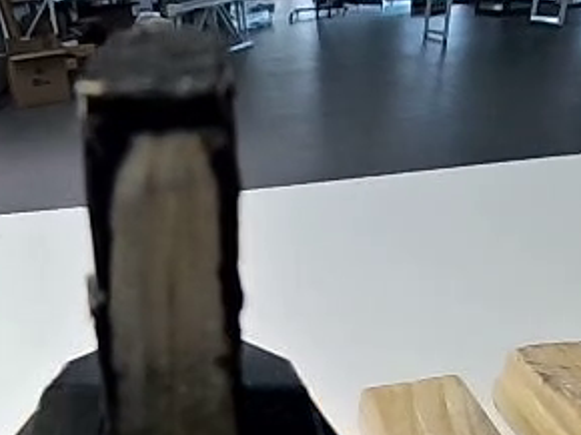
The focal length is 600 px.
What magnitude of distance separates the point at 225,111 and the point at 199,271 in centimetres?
1.5

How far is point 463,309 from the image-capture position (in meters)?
0.308

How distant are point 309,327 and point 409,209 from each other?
6.17 inches

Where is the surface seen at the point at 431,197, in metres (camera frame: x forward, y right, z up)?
(0.441, 0.094, 0.011)

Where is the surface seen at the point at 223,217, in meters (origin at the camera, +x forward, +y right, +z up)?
(0.059, -0.006, 0.000)

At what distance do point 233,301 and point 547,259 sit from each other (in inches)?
12.93

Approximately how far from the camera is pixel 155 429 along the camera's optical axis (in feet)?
0.197

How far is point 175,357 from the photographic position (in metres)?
0.058

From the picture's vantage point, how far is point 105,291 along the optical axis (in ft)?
0.184

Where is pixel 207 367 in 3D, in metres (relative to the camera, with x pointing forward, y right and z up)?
(0.059, -0.008, -0.015)

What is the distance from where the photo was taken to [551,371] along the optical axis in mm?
222

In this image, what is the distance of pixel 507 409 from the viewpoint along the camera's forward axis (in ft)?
0.739

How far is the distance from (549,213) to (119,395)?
39.4 centimetres

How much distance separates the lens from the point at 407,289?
12.89 inches

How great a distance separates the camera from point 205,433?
6.1cm

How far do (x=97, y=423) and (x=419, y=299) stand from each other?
0.268 meters

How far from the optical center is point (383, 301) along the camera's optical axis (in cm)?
31.7
